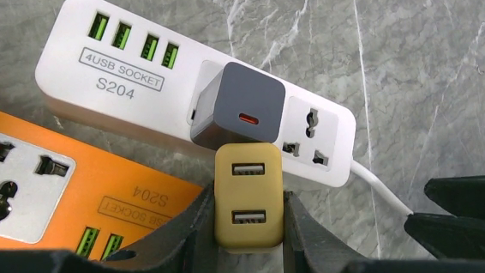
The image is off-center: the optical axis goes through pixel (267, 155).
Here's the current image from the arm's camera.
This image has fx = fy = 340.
xyz of the black cube adapter relative to the camera, in centimetres, axes x right, y down, z forward.

(-1.1, -1.9, 12.9)

Relative to the camera, what is the 3D location of the yellow plug? Give three values in centimetres along the axes x right, y down, z forward.

(-0.7, 0.5, 12.8)

